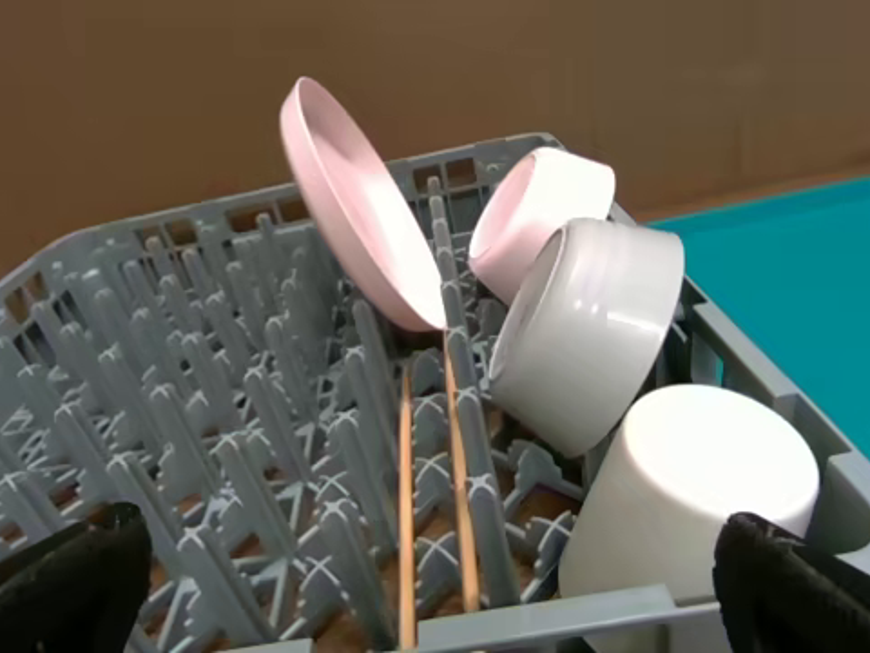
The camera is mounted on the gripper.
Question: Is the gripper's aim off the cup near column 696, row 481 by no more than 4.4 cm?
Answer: No.

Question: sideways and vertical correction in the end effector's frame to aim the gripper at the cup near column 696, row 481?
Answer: Right 7.6 cm / down 4.1 cm.

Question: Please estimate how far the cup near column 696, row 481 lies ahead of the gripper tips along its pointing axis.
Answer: 6.1 cm.

